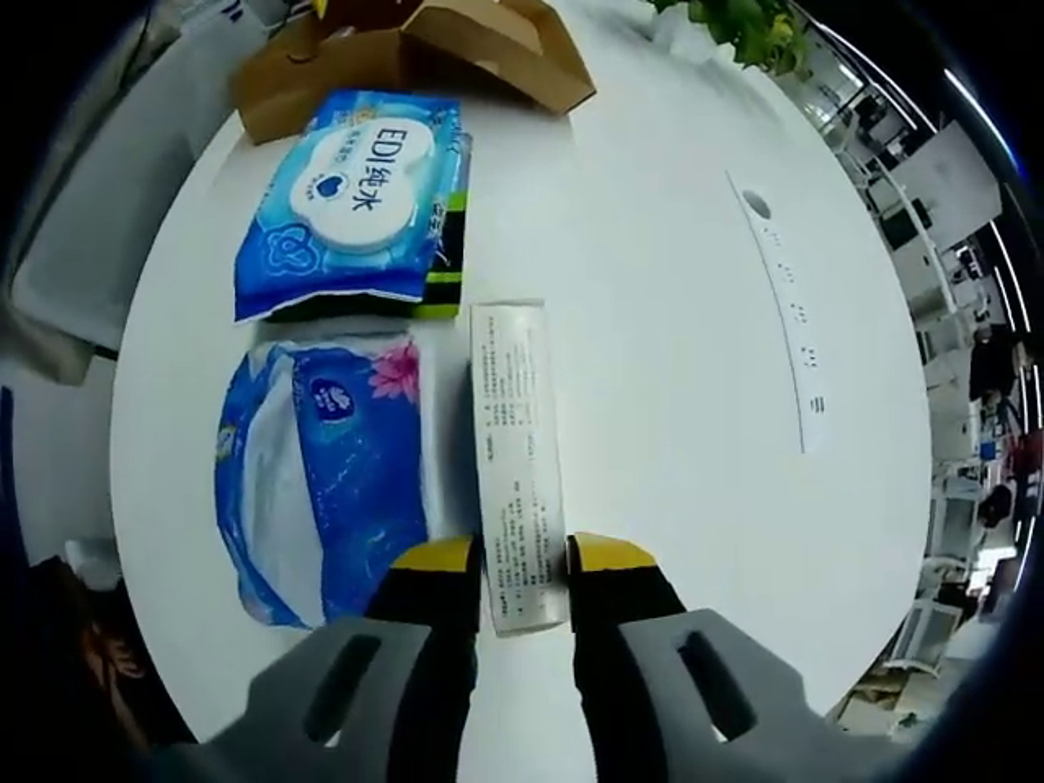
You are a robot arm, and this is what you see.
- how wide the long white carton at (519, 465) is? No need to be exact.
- 0.03 meters
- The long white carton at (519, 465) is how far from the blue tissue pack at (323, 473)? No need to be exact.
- 0.07 meters
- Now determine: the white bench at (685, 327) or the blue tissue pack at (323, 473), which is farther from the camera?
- the white bench
